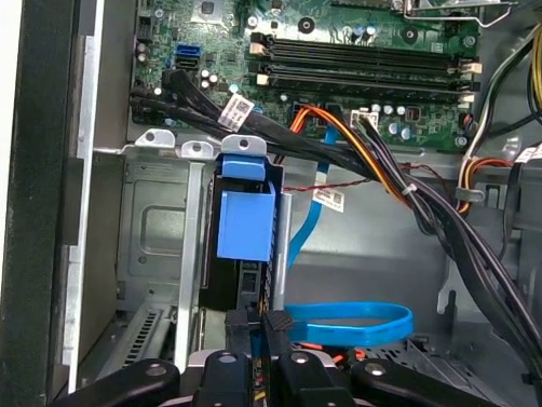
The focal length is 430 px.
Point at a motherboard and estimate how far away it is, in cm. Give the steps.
Pixel: (275, 0)
Edge pixels: (140, 5), (477, 27)
Size in the image = √((477 − 140)² + (27 − 5)²) = 338 px
Physical size ≈ 24.5 cm
Depth = focal length × physical size ÷ size in the image = 430 × 24.5 ÷ 338 = 31.2 cm
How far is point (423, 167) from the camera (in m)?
0.318
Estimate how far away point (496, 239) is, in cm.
25.2
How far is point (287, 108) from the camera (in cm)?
30.5
